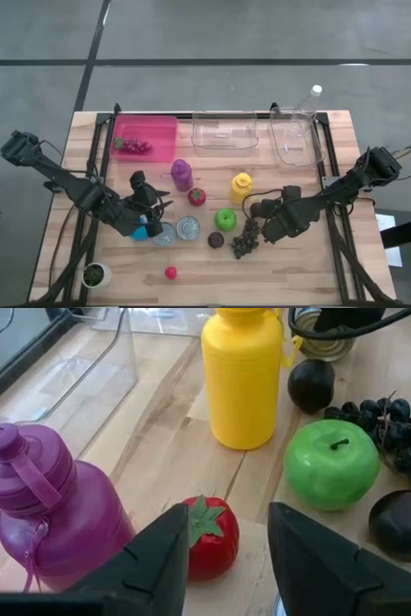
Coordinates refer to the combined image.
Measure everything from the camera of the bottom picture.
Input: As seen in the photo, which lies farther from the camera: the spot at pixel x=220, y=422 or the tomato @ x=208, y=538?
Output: The spot at pixel x=220, y=422.
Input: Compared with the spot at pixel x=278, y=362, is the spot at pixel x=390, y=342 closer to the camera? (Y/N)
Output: N.
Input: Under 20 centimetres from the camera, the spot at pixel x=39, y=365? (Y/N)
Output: N.
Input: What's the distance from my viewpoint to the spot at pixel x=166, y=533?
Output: About 8.2 centimetres.
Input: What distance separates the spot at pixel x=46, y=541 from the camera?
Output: About 19.2 centimetres.
